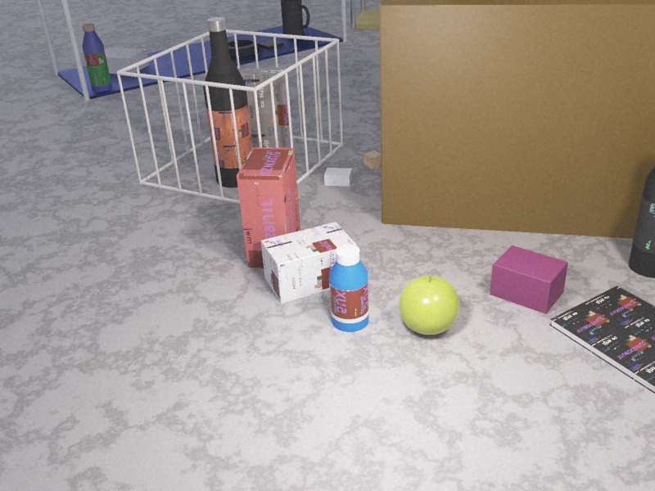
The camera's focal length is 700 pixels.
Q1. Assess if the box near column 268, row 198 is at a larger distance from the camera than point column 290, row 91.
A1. No.

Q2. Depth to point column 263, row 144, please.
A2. 1.41 m.

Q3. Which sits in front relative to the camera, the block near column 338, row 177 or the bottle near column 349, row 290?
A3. The bottle.

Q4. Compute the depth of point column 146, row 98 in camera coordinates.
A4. 1.79 m.

